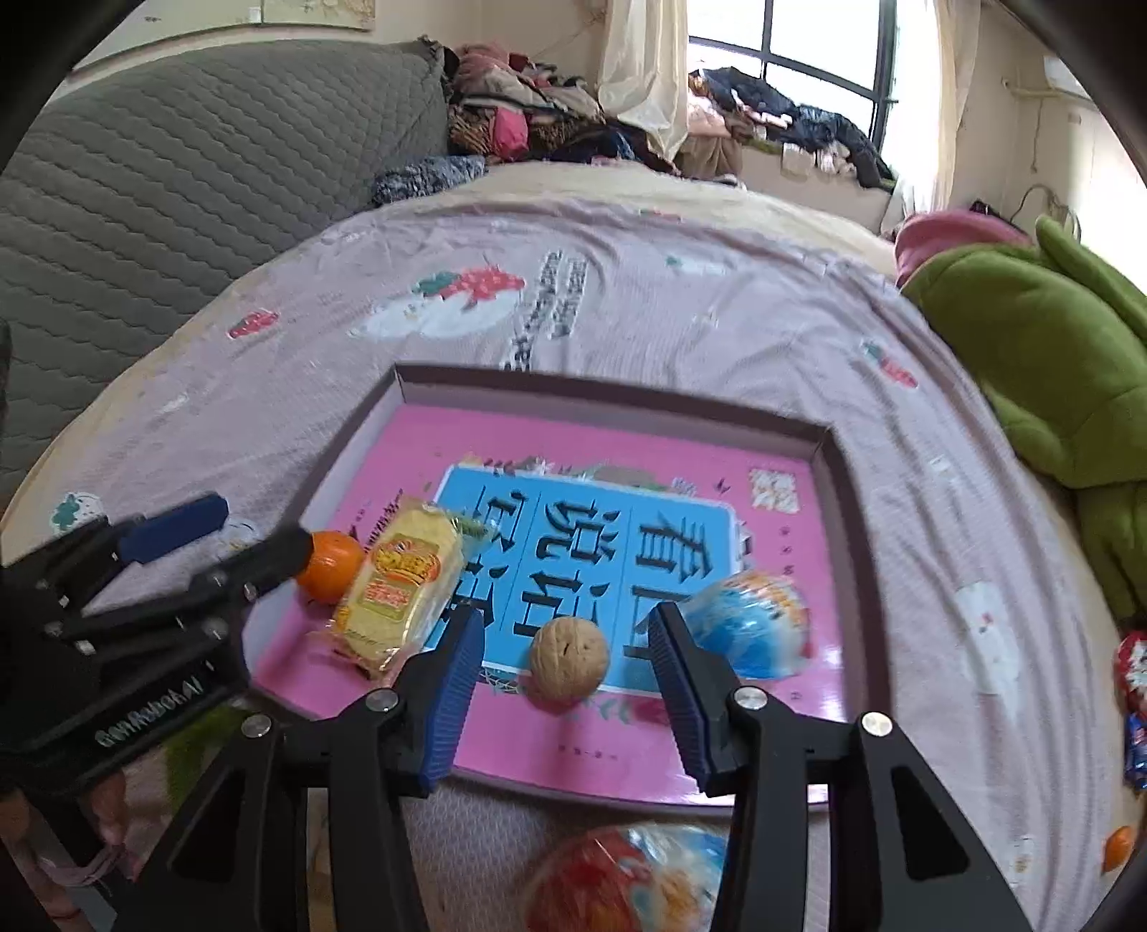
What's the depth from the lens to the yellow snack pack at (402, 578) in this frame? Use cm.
18.1 centimeters
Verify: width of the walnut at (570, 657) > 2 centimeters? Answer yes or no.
yes
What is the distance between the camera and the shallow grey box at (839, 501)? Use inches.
8.9 inches
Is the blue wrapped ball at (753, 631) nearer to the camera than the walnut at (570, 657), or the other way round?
the blue wrapped ball
